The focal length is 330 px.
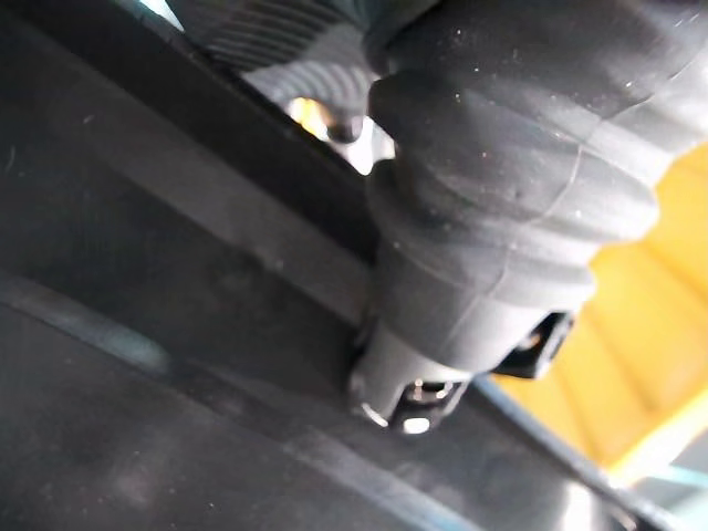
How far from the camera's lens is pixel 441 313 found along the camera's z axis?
65 millimetres

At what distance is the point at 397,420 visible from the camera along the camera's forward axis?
0.259ft

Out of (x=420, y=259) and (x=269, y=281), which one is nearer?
(x=420, y=259)

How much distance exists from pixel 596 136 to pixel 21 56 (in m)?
0.125

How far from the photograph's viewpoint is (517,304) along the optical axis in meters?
0.061

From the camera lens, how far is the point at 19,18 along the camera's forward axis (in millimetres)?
76

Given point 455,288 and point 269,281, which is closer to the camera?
point 455,288

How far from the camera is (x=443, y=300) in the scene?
0.063 m

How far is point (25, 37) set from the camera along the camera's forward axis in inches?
3.05

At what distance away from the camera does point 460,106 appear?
5.5cm

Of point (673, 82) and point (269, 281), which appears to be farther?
point (269, 281)

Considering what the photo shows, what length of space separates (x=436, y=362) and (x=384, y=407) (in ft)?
0.066

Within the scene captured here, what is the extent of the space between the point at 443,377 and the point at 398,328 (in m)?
0.015

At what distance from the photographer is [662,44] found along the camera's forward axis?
44mm

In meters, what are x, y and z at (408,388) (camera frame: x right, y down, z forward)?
(0.010, 0.026, 0.076)

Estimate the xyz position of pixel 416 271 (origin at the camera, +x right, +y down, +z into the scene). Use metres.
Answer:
(0.010, -0.001, 0.064)

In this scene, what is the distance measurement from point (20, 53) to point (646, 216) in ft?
0.453

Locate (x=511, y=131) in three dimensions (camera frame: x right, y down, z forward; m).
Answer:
(0.024, -0.024, 0.055)

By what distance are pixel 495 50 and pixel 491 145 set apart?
0.014m

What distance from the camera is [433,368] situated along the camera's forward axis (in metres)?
0.072
